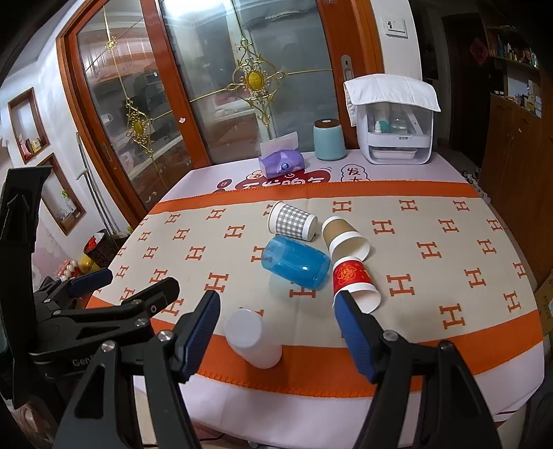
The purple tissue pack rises 67 mm from the tabletop.
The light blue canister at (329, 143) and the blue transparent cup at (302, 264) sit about 498 mm from each other.
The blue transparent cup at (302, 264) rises 61 mm from the tabletop.
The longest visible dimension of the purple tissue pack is 142 mm.
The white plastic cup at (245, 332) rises 89 mm from the tabletop.
